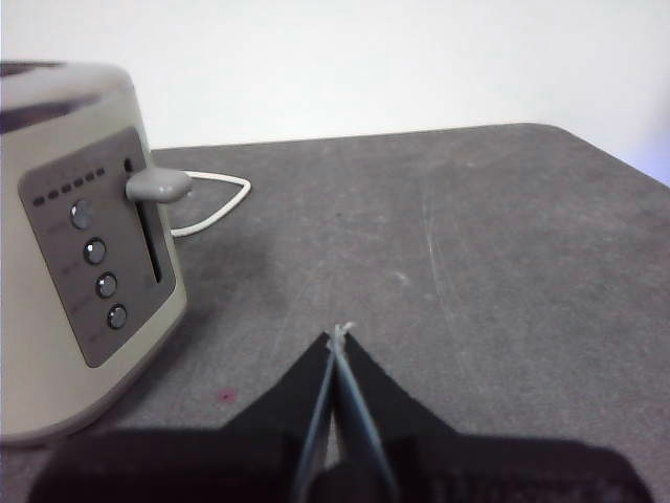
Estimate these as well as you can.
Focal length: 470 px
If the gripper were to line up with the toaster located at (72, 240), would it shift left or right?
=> left
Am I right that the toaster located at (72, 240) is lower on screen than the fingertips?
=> no
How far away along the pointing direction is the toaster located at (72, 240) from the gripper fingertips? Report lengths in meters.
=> 0.096m
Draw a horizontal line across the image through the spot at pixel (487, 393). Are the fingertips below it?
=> no
